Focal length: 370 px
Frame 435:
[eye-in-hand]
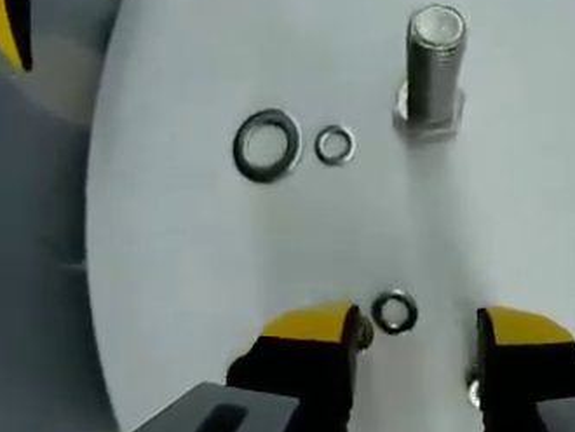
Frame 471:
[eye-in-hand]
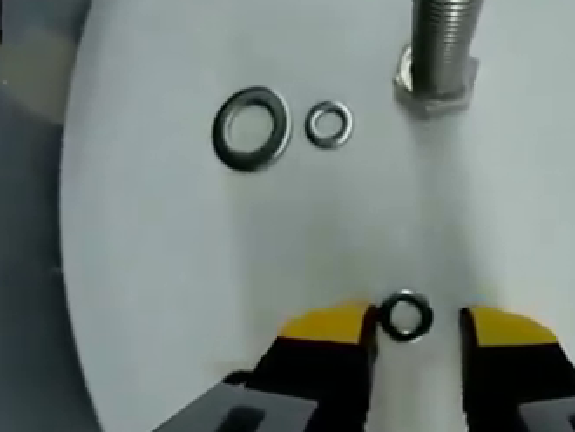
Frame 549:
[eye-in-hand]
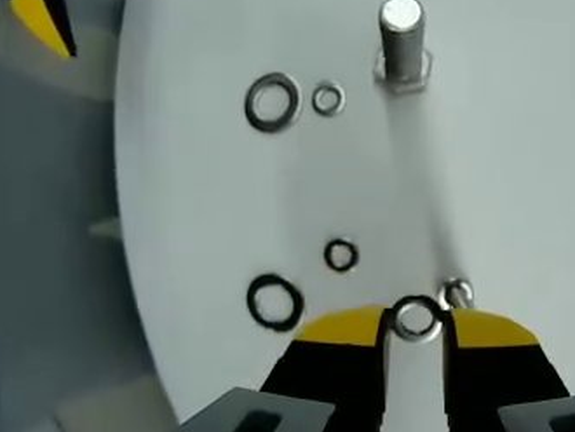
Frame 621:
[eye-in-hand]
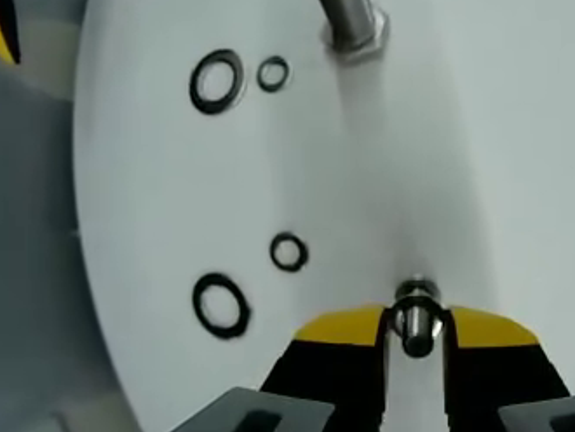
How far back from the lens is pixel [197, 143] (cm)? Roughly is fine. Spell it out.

nineteen centimetres

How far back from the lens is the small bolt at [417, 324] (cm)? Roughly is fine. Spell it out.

twelve centimetres

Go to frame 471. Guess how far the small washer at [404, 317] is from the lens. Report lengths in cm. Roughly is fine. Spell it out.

thirteen centimetres

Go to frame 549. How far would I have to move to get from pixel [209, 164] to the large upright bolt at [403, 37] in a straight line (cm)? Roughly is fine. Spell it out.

fourteen centimetres

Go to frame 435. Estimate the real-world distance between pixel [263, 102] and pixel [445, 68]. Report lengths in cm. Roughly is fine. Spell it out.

ten centimetres

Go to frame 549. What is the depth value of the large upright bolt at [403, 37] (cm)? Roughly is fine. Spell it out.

thirteen centimetres

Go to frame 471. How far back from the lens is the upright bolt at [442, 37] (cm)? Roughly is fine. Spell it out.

nine centimetres

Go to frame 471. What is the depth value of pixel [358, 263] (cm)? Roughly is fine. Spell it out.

thirteen centimetres

